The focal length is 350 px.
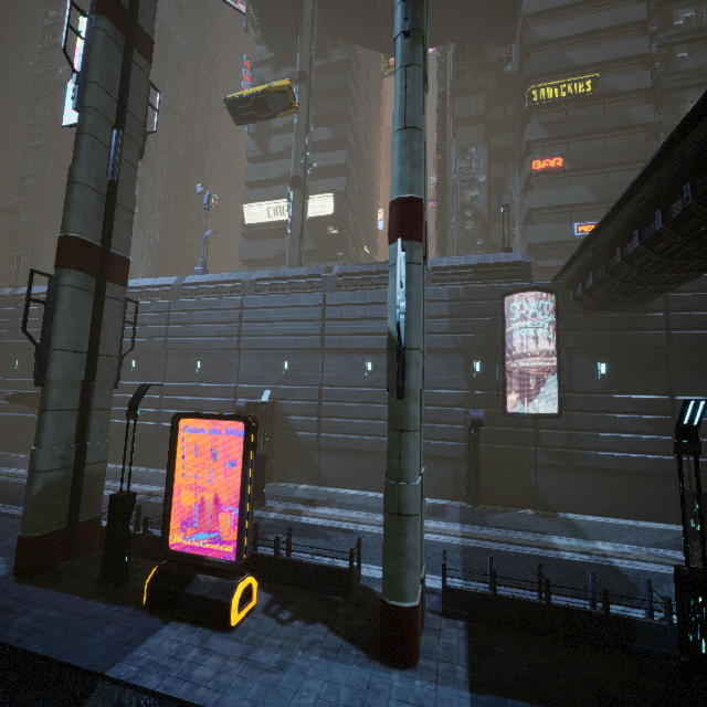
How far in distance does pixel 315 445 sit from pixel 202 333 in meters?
11.3

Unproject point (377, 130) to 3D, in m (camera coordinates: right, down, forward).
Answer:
(3.45, -32.33, 51.34)

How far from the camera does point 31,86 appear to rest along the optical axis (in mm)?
51719

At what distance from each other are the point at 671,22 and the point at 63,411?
168 ft

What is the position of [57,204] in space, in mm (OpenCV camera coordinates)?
(-42345, -21291, 50656)

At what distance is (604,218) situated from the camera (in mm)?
12680

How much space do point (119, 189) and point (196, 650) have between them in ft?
46.4

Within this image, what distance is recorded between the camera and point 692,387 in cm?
1695

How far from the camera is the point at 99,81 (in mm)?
11938

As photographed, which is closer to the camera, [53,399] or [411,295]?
[411,295]

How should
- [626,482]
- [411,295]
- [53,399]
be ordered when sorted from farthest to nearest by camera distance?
[626,482]
[53,399]
[411,295]

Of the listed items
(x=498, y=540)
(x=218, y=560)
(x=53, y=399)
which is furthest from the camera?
(x=498, y=540)

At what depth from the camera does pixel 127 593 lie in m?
9.53

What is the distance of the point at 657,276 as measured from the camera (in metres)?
12.8

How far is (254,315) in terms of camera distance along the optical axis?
23.7m

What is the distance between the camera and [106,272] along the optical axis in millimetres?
12023

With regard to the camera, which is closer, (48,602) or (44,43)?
(48,602)

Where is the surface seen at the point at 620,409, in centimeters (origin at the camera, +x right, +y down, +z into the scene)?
(1317, 275, 1745)

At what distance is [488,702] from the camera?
6.49 metres

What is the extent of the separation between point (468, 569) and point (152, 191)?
54.2 meters

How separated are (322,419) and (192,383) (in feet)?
32.2

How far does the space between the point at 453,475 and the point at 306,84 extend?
103 ft
